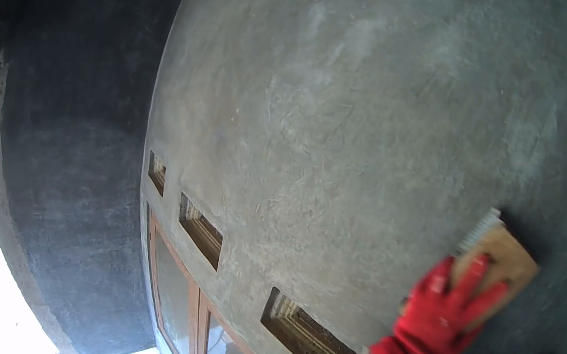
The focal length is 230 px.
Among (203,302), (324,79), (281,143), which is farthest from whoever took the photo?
(203,302)

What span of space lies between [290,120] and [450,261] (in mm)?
350

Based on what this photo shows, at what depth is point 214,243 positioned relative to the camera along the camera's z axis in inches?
28.78

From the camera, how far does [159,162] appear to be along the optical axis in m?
1.144

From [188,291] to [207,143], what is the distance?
67.3 centimetres

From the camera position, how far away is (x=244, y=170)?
523 mm

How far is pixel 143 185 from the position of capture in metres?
1.209

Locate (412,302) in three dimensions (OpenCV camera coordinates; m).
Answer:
(0.156, 0.150, 0.220)

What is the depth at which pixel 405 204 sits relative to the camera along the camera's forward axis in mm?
285

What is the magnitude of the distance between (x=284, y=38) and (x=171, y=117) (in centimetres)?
62.1

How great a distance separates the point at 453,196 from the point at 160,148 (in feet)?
3.544

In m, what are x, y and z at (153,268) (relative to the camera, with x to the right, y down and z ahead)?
(-0.882, 0.602, 1.316)

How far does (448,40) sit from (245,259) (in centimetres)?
58.8

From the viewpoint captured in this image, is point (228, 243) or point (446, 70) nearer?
point (446, 70)

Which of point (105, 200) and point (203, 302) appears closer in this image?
point (203, 302)

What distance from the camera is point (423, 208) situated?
26.6cm

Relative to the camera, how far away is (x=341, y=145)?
356 mm

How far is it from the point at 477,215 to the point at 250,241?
44.4cm

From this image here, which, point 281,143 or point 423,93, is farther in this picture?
point 281,143

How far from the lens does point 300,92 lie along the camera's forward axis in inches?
16.10

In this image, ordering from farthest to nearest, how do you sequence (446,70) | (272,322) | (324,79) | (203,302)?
(203,302)
(272,322)
(324,79)
(446,70)

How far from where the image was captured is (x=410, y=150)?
0.280 meters

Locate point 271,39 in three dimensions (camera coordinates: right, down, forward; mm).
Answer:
(-28, -309, 461)
